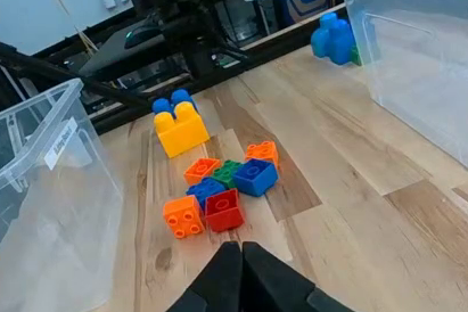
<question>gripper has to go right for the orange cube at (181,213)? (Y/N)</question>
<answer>N.</answer>
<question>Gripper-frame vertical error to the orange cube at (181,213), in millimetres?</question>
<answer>down 83</answer>
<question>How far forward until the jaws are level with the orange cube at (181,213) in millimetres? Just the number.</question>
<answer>223</answer>
